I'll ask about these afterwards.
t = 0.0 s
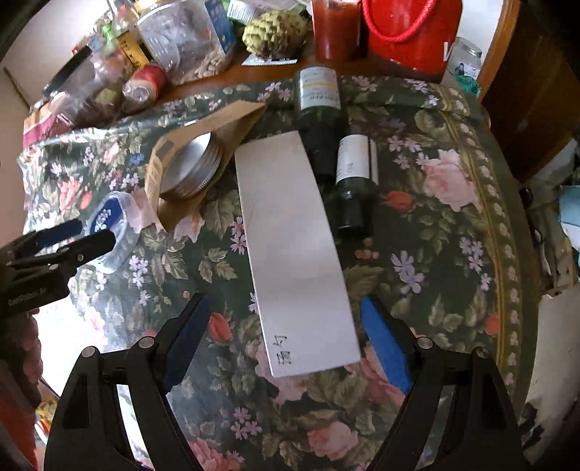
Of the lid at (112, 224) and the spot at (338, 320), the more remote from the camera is the lid at (112, 224).
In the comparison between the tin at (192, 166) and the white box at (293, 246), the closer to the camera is the white box.
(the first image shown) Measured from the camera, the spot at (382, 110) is 16.2 cm away.
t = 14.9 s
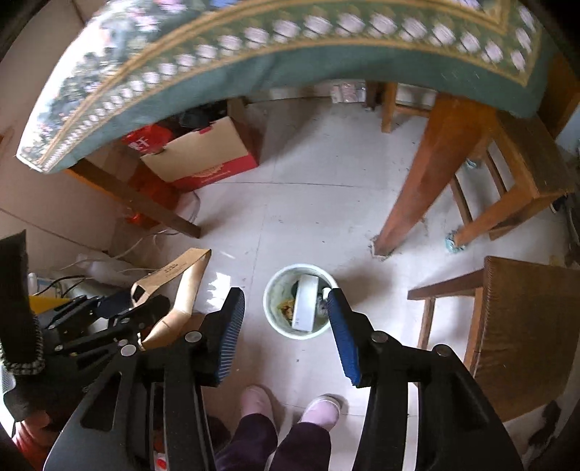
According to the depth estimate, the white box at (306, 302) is 53.9 cm from the camera.
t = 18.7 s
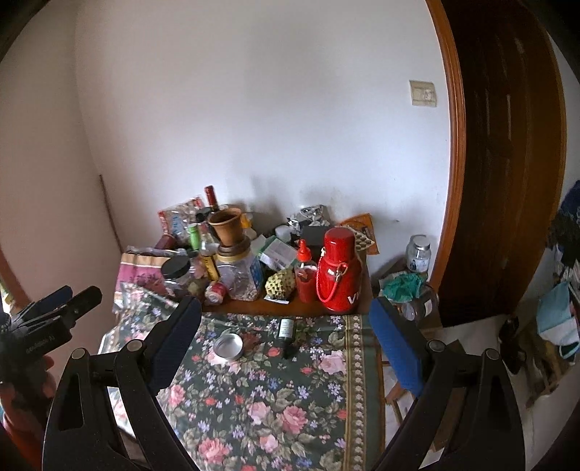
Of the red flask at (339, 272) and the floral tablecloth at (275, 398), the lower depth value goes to the floral tablecloth.
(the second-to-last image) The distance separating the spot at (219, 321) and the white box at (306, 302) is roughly 47.2 cm.
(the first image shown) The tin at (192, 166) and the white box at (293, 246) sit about 9.4 cm from each other.
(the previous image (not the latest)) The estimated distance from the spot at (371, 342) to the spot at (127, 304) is 19.4 cm.
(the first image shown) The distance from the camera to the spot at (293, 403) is 11.3 cm.
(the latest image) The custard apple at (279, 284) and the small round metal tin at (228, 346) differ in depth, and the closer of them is the small round metal tin.
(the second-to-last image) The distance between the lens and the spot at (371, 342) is 7.5 cm.
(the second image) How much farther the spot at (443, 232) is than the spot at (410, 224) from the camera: 24.7 cm.
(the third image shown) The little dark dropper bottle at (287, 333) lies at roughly 44.8 cm from the camera.
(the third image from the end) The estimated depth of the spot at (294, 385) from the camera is 11.7 cm.
